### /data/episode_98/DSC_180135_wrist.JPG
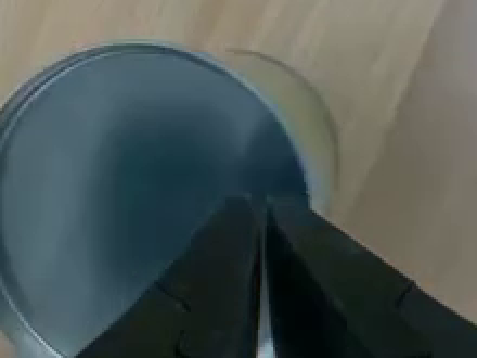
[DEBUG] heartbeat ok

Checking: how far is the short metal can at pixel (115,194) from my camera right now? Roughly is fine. 5 in
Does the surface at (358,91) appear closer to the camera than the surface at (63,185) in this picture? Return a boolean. false
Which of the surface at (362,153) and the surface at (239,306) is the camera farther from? the surface at (362,153)
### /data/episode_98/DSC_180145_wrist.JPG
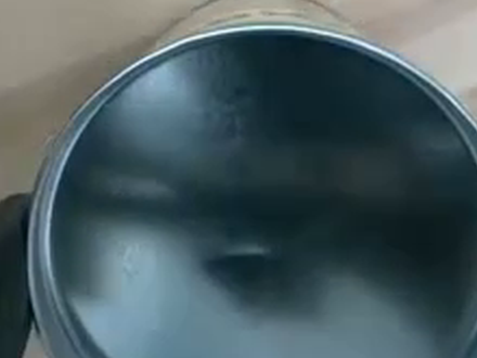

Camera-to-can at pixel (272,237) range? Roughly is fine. 4 in
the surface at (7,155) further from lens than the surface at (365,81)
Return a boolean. true
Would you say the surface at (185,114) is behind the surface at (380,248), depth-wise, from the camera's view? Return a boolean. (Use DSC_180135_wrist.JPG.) false
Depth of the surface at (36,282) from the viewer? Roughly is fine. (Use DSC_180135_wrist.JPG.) 5 in
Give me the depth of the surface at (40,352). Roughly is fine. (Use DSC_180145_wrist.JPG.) 9 in
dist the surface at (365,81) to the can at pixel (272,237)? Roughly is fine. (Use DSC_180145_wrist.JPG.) 1 in
